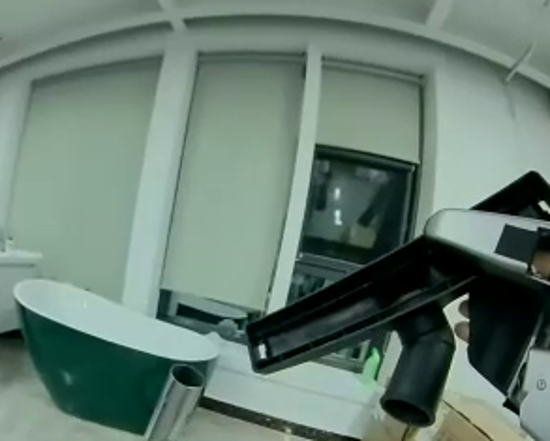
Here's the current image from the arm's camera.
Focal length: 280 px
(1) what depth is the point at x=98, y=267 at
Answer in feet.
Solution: 6.1 ft.
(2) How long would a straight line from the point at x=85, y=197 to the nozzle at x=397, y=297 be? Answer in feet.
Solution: 7.7 ft.
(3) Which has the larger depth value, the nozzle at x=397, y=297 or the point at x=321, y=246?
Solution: The point at x=321, y=246.
